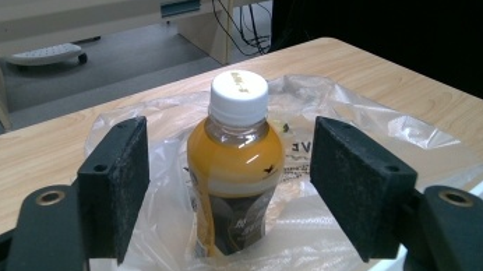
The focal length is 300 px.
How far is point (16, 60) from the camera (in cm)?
164.1
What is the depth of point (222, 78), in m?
0.160
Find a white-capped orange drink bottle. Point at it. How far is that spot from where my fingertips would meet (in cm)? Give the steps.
Where the fingertips would meet: at (224, 141), depth: about 11.4 cm
White-capped orange drink bottle: at (236, 169), depth: about 16.0 cm
Forward = object depth - fingertip depth = 16.0 - 11.4 = 4.6 cm
Right of the fingertips: about 1.0 cm
Down from the fingertips: about 1.8 cm
Total distance = sqrt(forward^2 + right^2 + down^2) = sqrt(4.6^2 + 1.0^2 + 1.8^2) = 5.0 cm
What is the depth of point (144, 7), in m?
1.380
